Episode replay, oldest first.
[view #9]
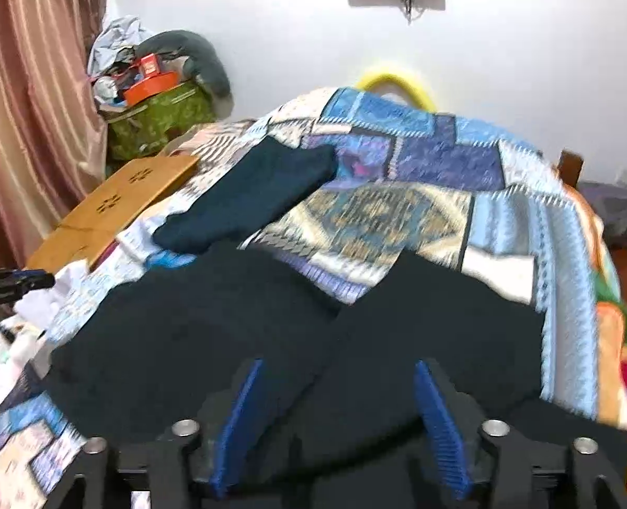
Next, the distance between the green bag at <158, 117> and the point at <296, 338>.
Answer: ~151.5 centimeters.
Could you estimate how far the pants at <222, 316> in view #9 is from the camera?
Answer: ~26.0 centimeters.
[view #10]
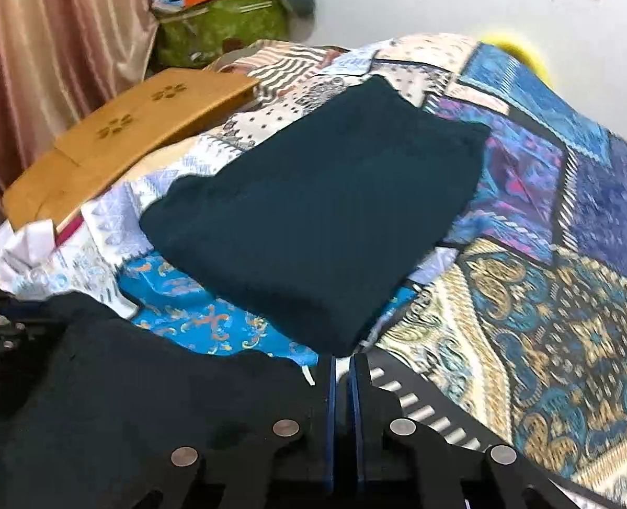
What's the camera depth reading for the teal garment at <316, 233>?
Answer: ~22.6 centimeters.
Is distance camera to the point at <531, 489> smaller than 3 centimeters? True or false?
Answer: False.
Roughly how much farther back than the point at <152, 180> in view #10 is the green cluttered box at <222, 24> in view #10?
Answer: ~67.7 centimeters.
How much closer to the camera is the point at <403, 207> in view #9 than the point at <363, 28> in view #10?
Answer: 72.2 centimeters.
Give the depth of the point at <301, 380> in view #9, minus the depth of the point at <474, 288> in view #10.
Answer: 3.1 centimeters.
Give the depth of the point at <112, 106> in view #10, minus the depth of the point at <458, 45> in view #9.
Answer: -50.5 centimeters.
